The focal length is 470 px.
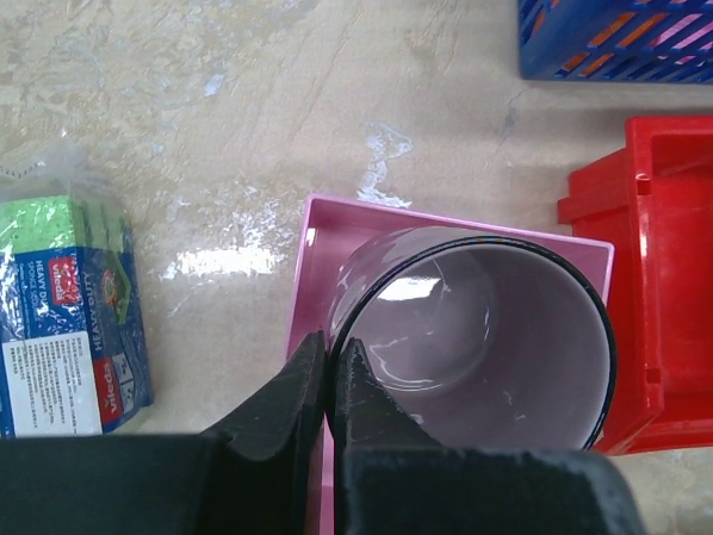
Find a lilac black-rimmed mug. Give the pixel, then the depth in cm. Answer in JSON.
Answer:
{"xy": [484, 325], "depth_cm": 19.4}

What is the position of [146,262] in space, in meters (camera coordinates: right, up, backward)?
(-0.127, 0.003, -0.280)

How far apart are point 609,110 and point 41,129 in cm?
35.8

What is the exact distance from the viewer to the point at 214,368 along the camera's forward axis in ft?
0.917

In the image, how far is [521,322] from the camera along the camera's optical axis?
0.588 ft

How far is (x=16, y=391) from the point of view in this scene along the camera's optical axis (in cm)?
20.9

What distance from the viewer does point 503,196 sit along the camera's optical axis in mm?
294

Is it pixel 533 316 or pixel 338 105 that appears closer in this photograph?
pixel 533 316

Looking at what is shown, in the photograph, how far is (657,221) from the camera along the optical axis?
296 millimetres

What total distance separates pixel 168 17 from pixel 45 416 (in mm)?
237

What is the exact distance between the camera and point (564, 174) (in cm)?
29.7

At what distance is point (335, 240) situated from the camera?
0.282 meters

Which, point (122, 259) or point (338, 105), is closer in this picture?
point (122, 259)

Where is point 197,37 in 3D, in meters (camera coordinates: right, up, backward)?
(-0.099, 0.143, -0.287)

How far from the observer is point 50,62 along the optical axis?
0.924 feet

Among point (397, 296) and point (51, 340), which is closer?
point (397, 296)

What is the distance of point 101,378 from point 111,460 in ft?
0.712

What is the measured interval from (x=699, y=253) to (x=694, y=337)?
0.055 m
